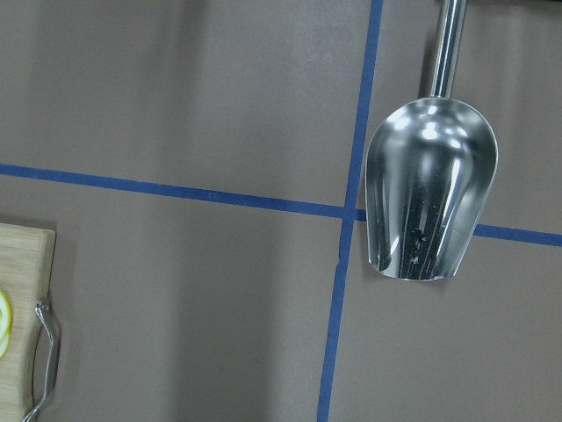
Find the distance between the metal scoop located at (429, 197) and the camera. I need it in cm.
30.4 centimeters
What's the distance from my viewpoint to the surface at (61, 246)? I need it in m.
0.372 meters
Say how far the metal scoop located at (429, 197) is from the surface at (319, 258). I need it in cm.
10.7 centimeters
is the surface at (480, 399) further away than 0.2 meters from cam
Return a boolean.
True
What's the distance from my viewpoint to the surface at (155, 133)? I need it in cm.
36.8 centimeters
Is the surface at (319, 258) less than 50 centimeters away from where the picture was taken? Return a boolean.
True
